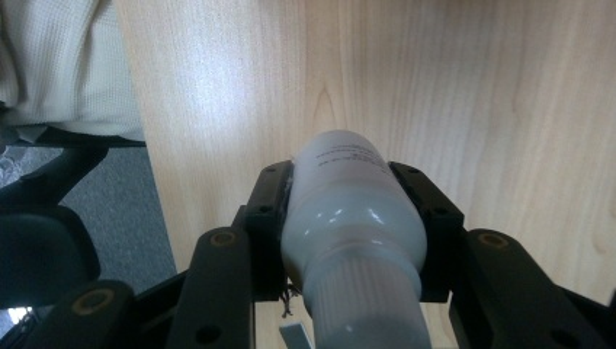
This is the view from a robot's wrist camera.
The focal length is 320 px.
Depth check: is the spot at pixel (146, 92) in front of the white plastic bottle from the camera's point of view? (Y/N) N
what depth is the spot at pixel (55, 197) at about 36.6 cm
Locate the ribbed cap with one point. (359, 309)
how far is the spot at pixel (132, 329) from the spot at pixel (148, 317) in real life about 0.7 cm
